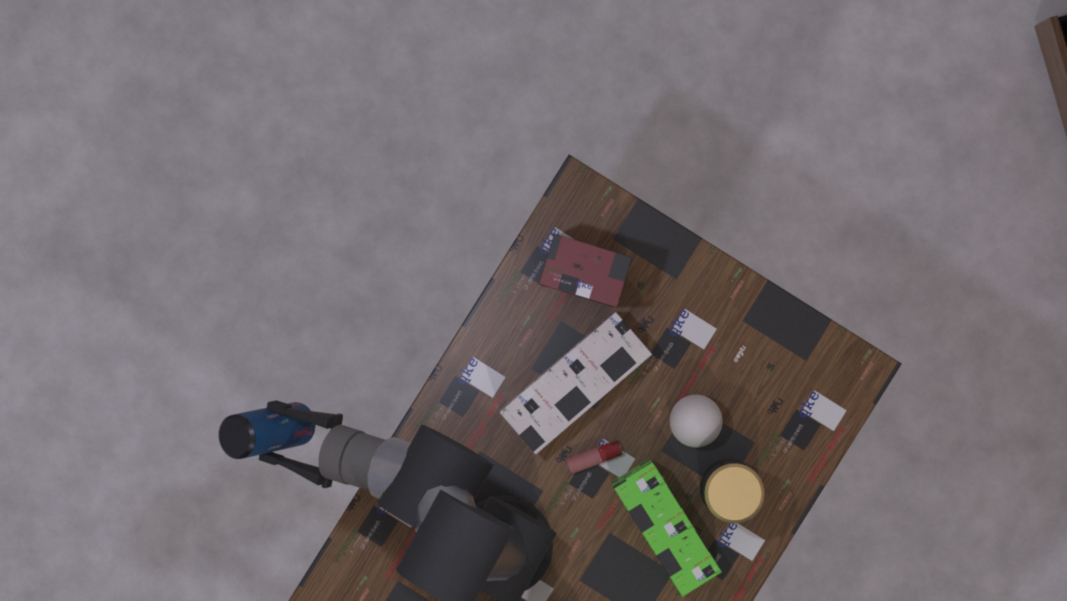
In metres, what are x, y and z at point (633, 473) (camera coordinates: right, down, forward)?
(0.125, 0.216, 3.516)

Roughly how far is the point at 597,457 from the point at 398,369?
2.926ft

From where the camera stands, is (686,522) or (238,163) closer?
(686,522)

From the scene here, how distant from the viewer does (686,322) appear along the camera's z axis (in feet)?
11.79

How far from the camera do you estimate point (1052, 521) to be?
4.41 meters

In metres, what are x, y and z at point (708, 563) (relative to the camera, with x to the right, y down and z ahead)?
(0.218, 0.327, 3.506)

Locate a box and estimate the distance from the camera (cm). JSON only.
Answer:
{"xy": [585, 271], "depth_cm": 342.8}

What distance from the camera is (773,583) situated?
4411mm

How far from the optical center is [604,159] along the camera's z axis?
14.470 ft

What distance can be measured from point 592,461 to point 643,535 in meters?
0.12

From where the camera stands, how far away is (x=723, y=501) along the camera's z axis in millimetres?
3484

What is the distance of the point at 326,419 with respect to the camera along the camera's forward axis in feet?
10.81

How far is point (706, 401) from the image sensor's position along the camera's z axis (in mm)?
3543

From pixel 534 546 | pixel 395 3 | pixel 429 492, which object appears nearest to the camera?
pixel 429 492

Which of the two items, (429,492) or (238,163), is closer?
(429,492)

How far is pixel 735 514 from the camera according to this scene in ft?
11.43

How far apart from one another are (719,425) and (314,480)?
54.8cm

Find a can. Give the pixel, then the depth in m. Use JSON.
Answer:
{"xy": [732, 490], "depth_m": 3.484}

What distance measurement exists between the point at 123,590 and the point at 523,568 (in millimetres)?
1145
